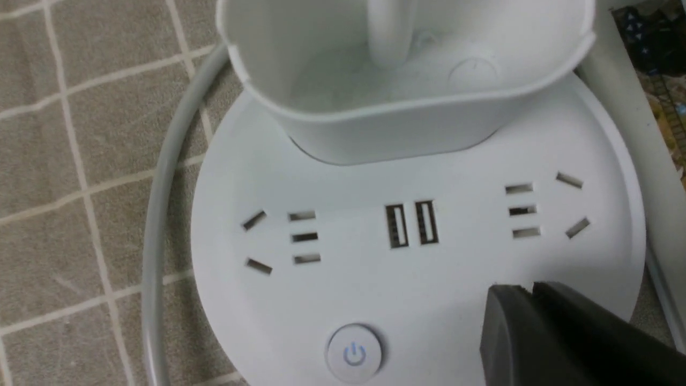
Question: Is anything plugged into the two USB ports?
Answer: No, both are empty.

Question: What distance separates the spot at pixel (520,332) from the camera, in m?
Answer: about 0.095 meters

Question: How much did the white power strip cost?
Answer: I can't tell its price from the photo.

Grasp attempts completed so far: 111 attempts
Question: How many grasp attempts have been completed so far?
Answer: So far, 111 grasp attempts have been completed.

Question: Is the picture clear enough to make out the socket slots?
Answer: Yes, the image is a little soft, but the socket slots are easy to make out.

